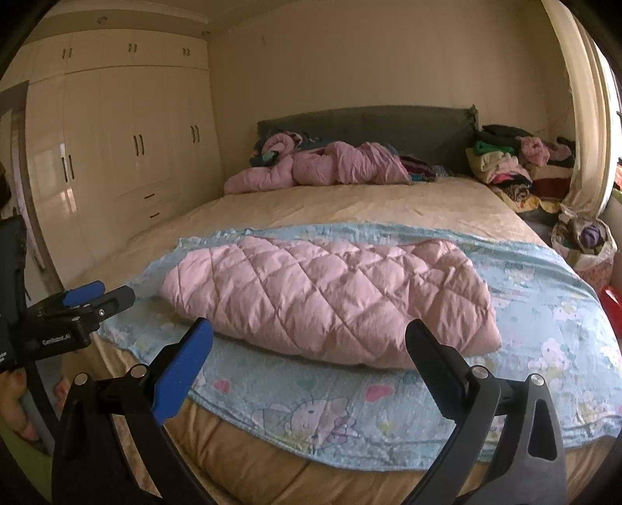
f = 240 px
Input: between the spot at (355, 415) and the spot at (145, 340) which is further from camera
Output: spot at (145, 340)
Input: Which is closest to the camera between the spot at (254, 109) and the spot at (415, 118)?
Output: spot at (415, 118)
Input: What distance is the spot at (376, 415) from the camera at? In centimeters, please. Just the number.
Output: 23.6
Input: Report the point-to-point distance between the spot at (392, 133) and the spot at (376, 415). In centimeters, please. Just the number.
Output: 210.7
